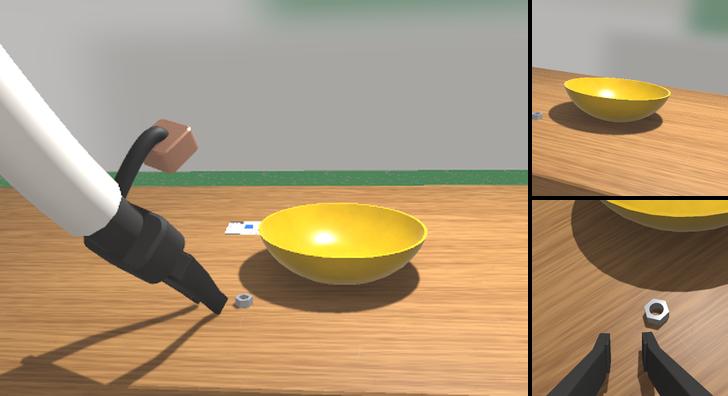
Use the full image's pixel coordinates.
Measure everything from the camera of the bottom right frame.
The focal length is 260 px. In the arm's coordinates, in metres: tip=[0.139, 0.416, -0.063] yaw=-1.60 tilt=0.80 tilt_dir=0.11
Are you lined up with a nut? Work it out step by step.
Nut: at (653, 306)
Going straight down, the gripper lands at: (628, 351)
Error right in the picture ≈ 0.020 m
Error up in the picture ≈ 0.031 m
Picture right, in the arm's axes = (cos(yaw), sin(yaw)) = (cos(-1.60), sin(-1.60)) = (-0.029, -1.000)
Picture up, in the arm's axes = (-sin(yaw), cos(yaw)) = (1.000, -0.029)
Move = error right × picture right + error up × picture up = 0.020 × (-0.029, -1.000) + 0.031 × (1.000, -0.029) = (0.030, -0.021) m
New position = tip + move = (0.139, 0.416) + (0.030, -0.021) = (0.169, 0.395) m
Length of the move = √(0.030² + (-0.021)²) = 0.037 m
Lined up (within 0.02 m)? 0.037 ≥ 0.02, so no
